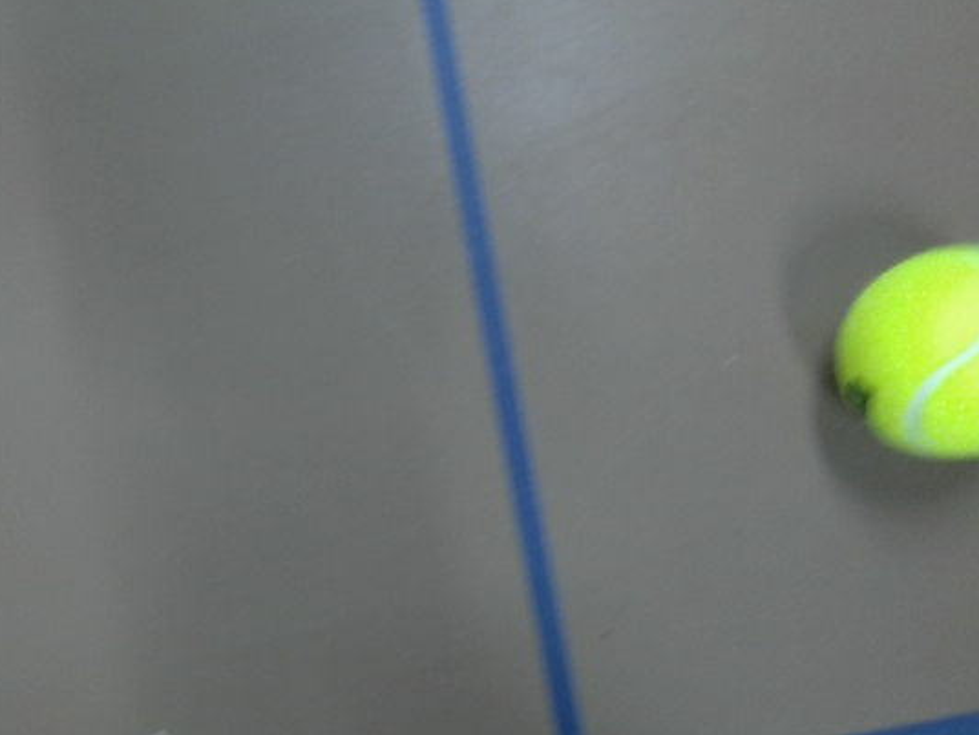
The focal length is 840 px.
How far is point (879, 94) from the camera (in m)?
0.330
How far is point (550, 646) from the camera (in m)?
0.331
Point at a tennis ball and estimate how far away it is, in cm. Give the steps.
Location: (910, 335)
Edges: (907, 260), (907, 450)
Size in pixels = 450 - 260 = 190 px
Real size ≈ 6.4 cm
Depth = focal length · real size / size in pixels = 840 · 6.4 / 190 = 28.3 cm
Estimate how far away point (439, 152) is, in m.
0.349
